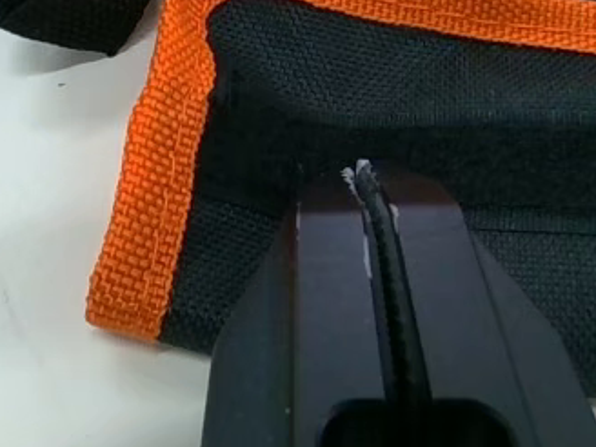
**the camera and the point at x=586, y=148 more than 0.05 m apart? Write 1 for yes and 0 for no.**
1

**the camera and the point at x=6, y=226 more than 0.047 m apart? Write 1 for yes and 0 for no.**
1

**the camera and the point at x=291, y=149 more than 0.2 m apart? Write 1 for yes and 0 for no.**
0

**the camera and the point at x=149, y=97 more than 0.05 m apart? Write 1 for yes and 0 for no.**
1

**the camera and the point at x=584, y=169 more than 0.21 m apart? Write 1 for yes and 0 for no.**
0

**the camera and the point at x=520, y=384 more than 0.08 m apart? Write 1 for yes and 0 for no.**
0

